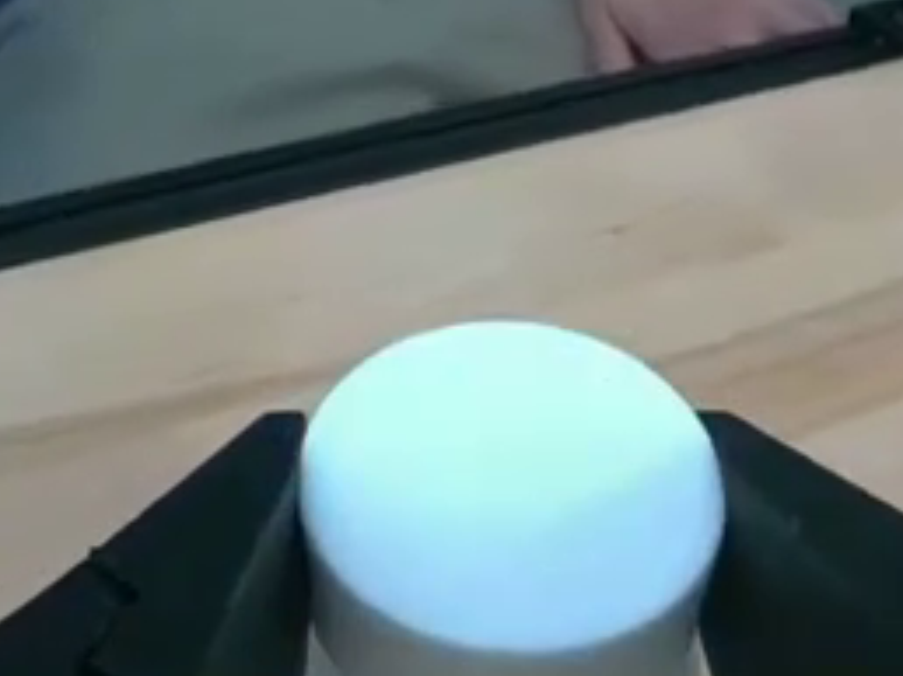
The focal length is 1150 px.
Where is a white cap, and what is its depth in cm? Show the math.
Pixel: (509, 457)
Edges: (313, 546), (715, 546)
Size in pixels = 715 - 313 = 402 px
Physical size: about 3.1 cm
Distance from the camera = focal length * physical size / size in pixels = 1150 * 3.1 / 402 = 8.9 cm
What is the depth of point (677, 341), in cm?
21.2
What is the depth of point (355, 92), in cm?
53.1
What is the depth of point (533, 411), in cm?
9.9
